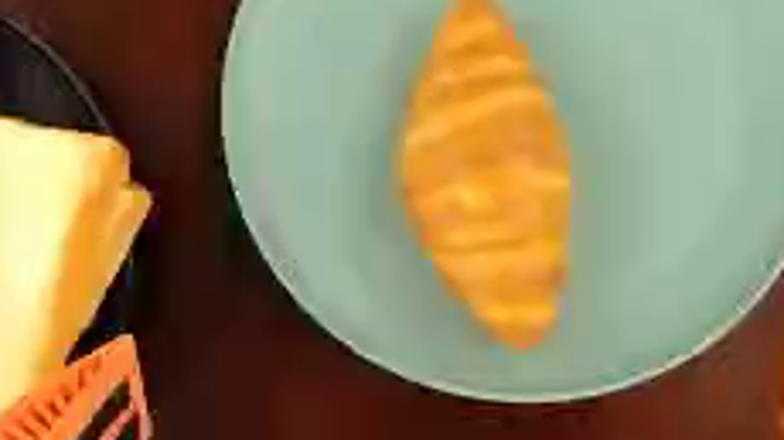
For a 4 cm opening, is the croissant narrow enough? no
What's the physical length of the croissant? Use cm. roughly 13.9 cm
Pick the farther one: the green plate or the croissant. the green plate
